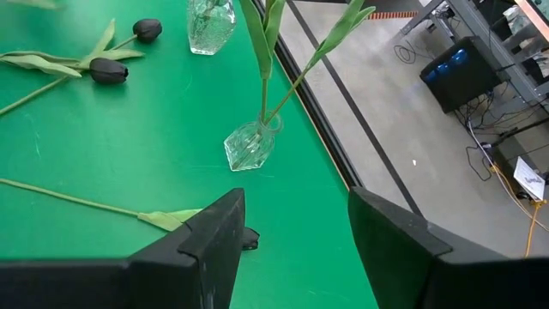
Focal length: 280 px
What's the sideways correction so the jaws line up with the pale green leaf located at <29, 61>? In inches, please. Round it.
13in left.
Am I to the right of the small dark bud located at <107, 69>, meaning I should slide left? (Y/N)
Y
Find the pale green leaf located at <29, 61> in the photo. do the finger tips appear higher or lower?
The finger tips are lower in the photo.
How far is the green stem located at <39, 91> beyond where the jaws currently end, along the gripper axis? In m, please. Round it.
It's 0.27m.
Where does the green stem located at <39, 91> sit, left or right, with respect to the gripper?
Confirmed: left.
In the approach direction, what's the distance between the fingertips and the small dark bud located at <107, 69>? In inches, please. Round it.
It's 12in.
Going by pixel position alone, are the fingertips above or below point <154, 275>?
In the image, the fingertips are above point <154, 275>.
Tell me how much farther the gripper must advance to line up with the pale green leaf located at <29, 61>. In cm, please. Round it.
Looks like 28cm.
